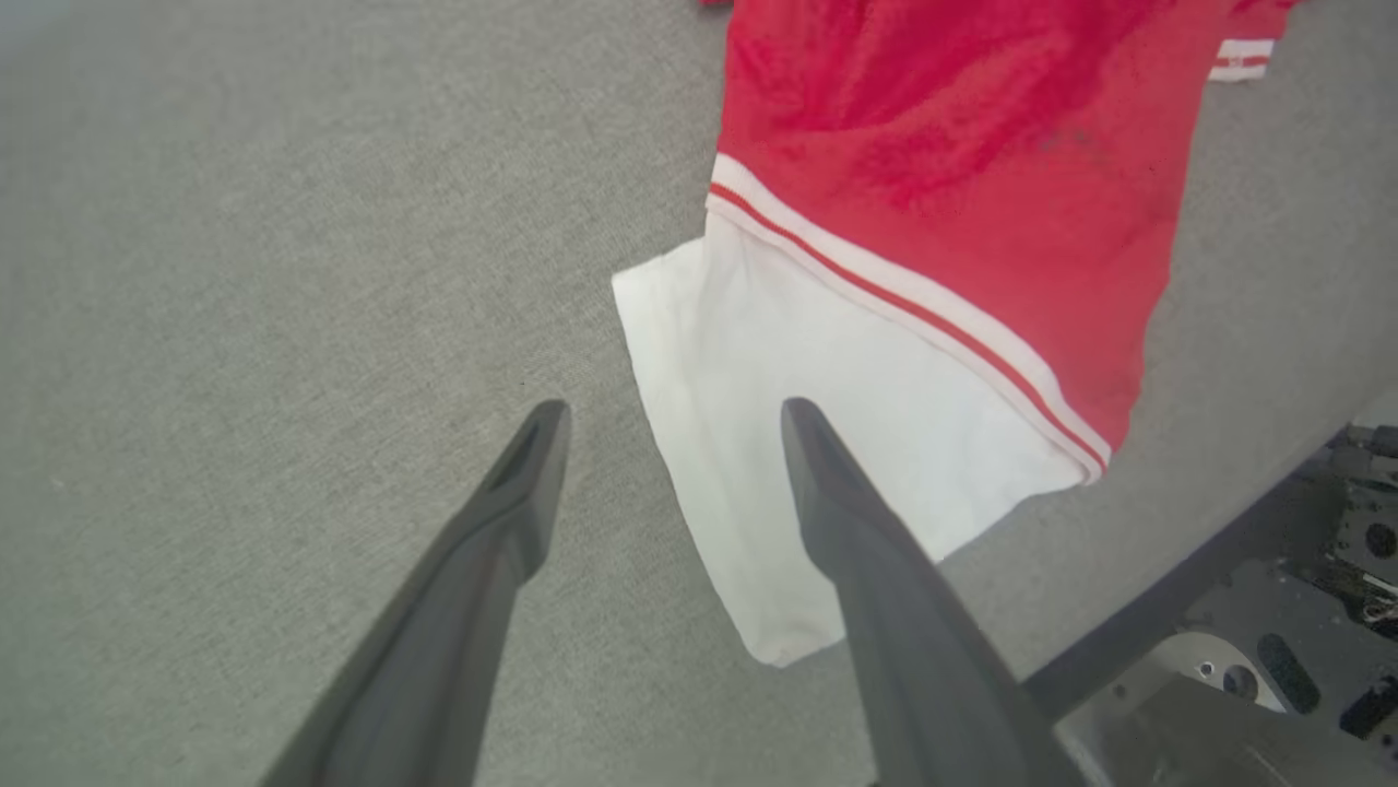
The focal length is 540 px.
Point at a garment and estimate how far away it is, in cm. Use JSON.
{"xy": [920, 277], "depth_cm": 17.4}
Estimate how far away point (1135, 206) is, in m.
0.16
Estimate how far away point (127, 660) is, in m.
0.18
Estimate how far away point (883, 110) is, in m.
0.18
